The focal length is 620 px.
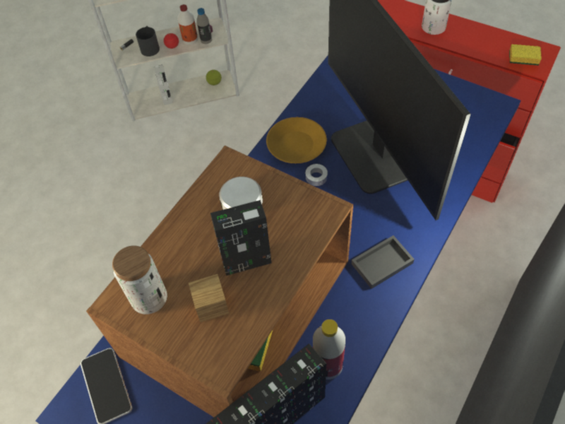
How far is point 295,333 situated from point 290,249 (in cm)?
23.9

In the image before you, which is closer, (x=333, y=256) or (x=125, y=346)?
(x=125, y=346)

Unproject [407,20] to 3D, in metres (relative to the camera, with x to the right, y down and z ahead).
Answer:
(0.439, -0.671, 2.173)

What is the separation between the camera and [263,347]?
1.30 metres

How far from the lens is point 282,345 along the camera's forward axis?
133.5cm

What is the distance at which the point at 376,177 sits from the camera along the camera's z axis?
5.159ft

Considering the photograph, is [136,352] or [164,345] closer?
[164,345]

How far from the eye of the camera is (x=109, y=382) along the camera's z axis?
1.31 metres

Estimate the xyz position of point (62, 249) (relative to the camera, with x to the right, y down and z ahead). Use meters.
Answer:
(-0.892, 0.153, 2.517)

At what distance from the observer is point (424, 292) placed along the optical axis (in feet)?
7.69

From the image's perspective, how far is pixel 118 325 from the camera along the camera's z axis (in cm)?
113.0

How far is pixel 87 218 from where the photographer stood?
2599 millimetres

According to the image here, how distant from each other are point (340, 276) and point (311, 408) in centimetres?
31.1

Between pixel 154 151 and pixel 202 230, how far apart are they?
163.0 cm

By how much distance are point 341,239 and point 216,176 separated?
0.31 m

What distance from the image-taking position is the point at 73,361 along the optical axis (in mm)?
2250

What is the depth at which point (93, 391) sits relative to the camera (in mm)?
1298

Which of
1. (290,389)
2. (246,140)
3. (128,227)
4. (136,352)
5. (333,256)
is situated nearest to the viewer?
(290,389)

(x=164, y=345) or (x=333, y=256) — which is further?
(x=333, y=256)

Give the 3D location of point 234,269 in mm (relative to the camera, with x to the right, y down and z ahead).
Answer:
(-91, 108, 1166)

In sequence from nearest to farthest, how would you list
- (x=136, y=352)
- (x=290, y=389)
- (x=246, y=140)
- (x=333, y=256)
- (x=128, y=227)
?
(x=290, y=389) < (x=136, y=352) < (x=333, y=256) < (x=128, y=227) < (x=246, y=140)

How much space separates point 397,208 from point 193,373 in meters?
0.69

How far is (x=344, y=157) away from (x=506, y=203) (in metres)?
1.21
